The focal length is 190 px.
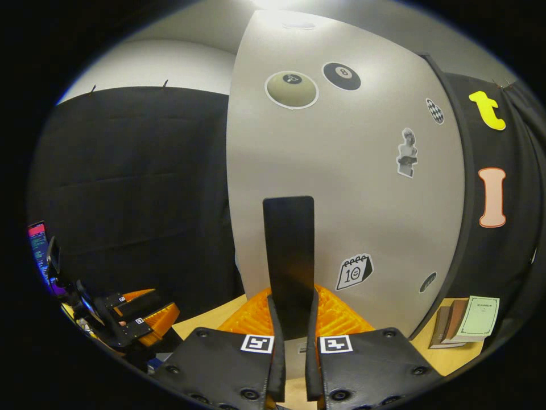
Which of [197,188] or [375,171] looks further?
[197,188]

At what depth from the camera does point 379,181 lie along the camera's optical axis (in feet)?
0.49

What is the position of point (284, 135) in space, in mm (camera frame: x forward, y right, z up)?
(138, 8, 65)

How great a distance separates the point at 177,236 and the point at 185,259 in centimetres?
9.7

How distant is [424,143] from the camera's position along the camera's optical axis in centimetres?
14.7

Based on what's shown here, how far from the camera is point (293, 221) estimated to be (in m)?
0.11

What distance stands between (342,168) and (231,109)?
111 millimetres

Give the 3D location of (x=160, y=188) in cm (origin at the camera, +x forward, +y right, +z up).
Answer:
(50.5, -37.2, 6.1)

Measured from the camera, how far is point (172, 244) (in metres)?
0.54

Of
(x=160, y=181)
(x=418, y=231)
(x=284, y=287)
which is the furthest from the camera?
(x=160, y=181)

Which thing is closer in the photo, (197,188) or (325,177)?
(325,177)

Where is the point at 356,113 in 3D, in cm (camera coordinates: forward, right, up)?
(13.9, 7.7, 10.2)

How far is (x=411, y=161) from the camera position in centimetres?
15.1

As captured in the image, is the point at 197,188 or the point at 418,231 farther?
the point at 197,188

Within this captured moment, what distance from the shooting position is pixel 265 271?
14.0cm

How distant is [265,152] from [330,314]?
0.471ft

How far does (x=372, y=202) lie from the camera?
0.15 metres

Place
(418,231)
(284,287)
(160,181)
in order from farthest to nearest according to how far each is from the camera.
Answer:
(160,181), (418,231), (284,287)

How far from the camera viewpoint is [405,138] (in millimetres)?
147

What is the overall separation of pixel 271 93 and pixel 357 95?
3.42 inches

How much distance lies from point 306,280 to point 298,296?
0.02m

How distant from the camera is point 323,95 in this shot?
0.13 metres

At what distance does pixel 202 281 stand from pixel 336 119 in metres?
0.69
